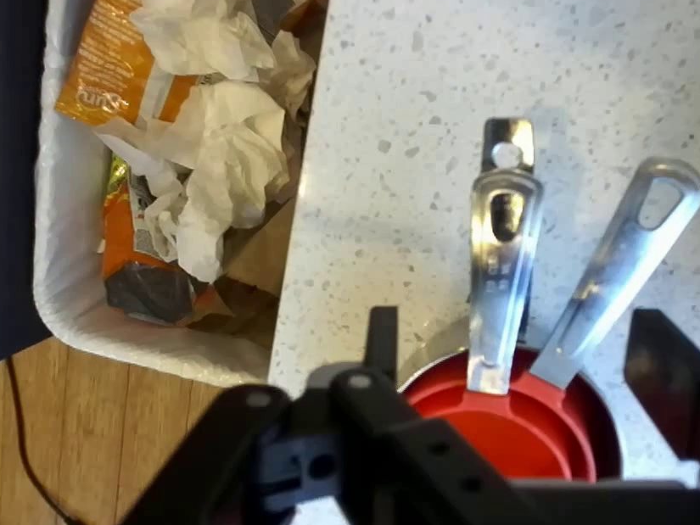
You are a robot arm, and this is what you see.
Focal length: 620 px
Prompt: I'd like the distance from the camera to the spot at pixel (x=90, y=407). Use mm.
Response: Around 1400 millimeters.

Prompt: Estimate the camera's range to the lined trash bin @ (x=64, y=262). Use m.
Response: It's roughly 0.535 meters from the lens.

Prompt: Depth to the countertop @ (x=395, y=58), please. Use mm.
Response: Somewhere near 223 millimeters.

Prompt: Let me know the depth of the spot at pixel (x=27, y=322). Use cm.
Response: That's 56.3 centimeters.

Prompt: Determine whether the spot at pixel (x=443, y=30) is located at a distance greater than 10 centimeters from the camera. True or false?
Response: true

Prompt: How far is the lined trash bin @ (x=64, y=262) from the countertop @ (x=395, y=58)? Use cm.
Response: I get 40.6 centimeters.

